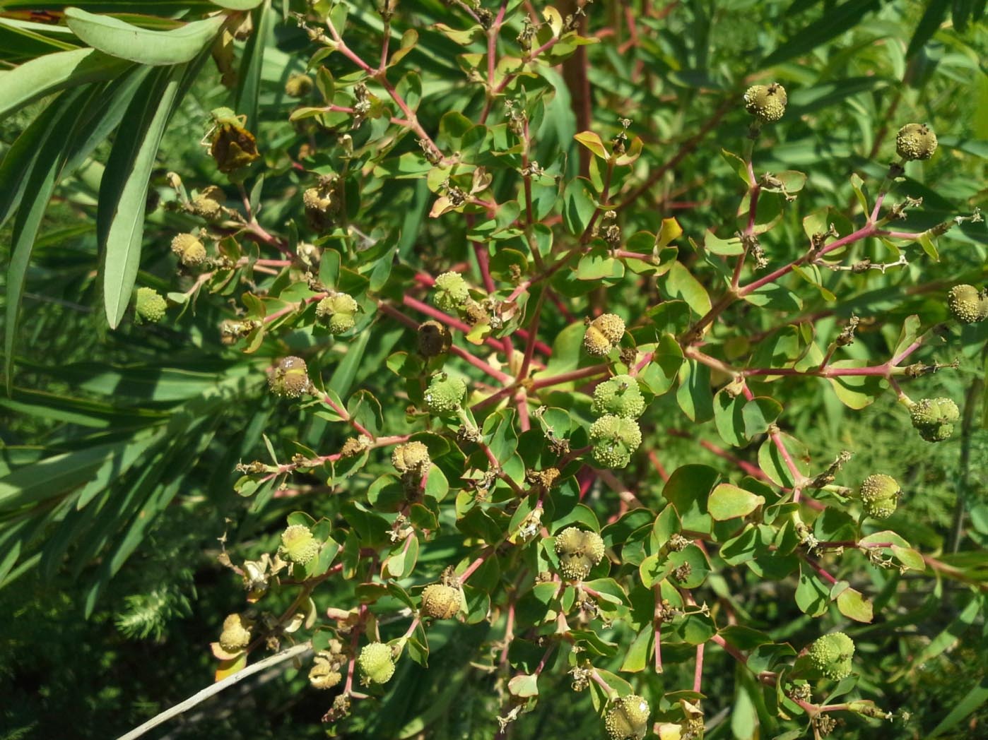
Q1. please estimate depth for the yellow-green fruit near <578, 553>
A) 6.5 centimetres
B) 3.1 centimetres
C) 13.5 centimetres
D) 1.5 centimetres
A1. C

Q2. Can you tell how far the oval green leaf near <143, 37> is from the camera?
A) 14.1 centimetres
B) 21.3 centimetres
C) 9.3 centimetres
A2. A

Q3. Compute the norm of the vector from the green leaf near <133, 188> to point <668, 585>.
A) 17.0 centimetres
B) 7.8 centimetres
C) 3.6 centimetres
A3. B

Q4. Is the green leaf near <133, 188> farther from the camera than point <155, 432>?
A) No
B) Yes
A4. A

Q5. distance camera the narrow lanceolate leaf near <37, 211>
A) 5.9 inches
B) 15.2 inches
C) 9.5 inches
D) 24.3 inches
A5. A

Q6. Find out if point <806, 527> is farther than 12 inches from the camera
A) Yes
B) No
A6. B

